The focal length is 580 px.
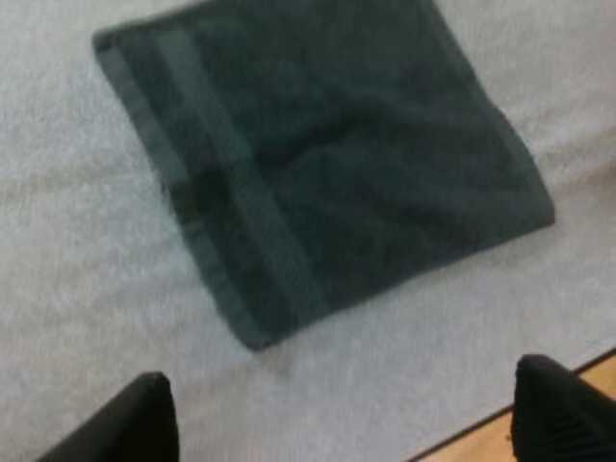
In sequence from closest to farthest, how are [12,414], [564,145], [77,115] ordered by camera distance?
[12,414]
[77,115]
[564,145]

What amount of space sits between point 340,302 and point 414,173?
0.124 metres

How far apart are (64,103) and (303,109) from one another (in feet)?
0.589

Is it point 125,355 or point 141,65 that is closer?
point 125,355

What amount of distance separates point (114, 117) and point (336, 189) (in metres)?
0.176

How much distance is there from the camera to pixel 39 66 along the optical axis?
44.5cm

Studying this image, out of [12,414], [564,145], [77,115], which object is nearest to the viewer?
[12,414]

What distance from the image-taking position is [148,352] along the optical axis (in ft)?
1.312

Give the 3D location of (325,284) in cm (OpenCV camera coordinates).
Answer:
(0.4, 3.2, 43.5)

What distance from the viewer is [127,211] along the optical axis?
1.392ft

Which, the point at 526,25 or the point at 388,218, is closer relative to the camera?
the point at 388,218

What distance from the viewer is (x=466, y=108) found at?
19.71 inches

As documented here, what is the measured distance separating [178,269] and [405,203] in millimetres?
182

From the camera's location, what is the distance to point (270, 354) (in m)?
0.414

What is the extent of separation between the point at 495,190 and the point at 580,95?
132 millimetres

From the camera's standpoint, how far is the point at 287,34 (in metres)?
0.491

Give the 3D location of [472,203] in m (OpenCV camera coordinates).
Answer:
(0.123, -0.031, 0.475)

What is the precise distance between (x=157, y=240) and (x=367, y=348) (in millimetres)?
171

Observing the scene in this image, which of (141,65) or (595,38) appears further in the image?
(595,38)

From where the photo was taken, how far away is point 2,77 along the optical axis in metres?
0.437

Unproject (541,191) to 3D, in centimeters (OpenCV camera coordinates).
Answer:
(18.4, -4.2, 49.0)

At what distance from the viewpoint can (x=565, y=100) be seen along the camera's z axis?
522mm

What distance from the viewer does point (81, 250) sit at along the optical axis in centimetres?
41.1
